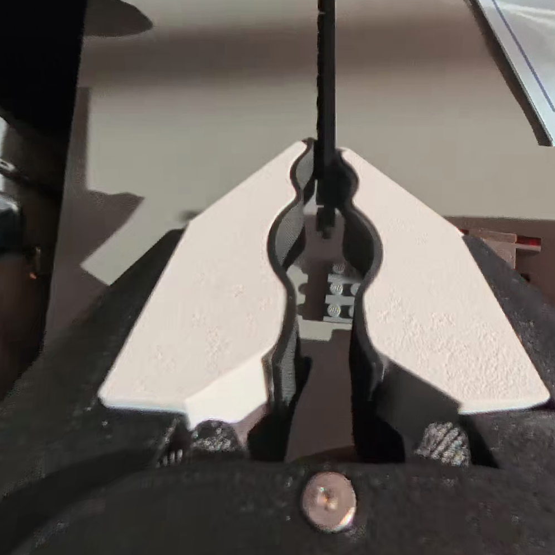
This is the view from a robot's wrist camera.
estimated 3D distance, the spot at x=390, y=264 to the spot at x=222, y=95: 6.4 inches
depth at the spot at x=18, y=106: 11.6 inches
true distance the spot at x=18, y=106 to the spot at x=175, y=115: 5.4 inches
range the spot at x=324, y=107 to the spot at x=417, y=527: 4.3 inches
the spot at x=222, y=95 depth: 8.5 inches
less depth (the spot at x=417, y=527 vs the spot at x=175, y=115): the spot at x=417, y=527
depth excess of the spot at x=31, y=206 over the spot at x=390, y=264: 5.8 inches
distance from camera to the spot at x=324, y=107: 5.1 inches
